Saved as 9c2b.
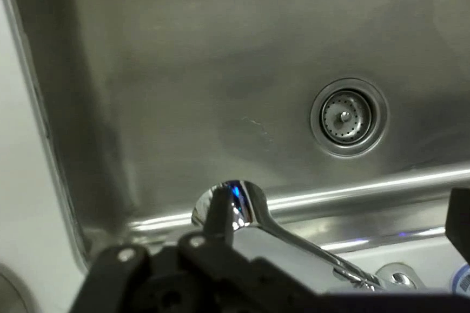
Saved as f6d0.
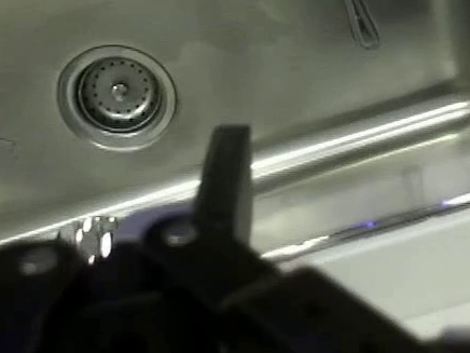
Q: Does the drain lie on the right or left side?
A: Left.
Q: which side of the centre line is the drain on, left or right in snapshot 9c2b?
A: Right.
